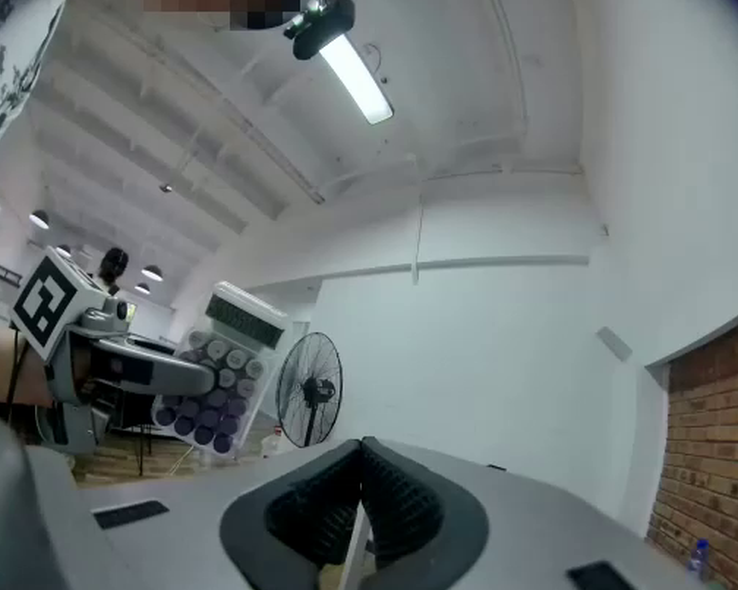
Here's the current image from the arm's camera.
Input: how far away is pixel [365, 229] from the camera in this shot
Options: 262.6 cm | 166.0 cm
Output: 262.6 cm
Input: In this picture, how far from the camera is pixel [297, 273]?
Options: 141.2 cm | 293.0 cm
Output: 293.0 cm
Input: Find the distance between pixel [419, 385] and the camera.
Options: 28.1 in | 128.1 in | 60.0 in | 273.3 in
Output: 60.0 in
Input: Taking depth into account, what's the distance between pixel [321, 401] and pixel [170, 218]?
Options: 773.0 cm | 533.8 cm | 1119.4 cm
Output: 533.8 cm
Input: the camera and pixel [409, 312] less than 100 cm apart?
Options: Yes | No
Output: No
